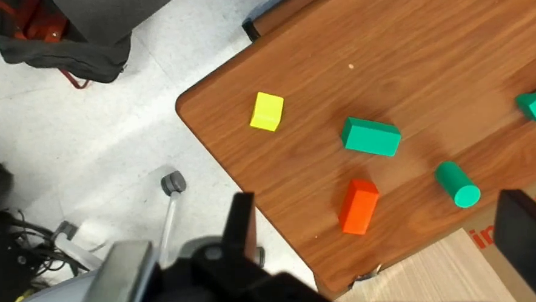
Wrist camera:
**To centre the green block @ (368, 137) in the shot, which way should the camera pan, right or left?
A. left
B. right**
B. right

**If the camera had to dodge the cylinder @ (452, 178), which way should it dodge, left or right?
A. left
B. right**
A. left

**A tool is carried from the cylinder @ (452, 178) straight over to the green block @ (368, 137). Does it head right or left in the picture?
A. right
B. left**
B. left

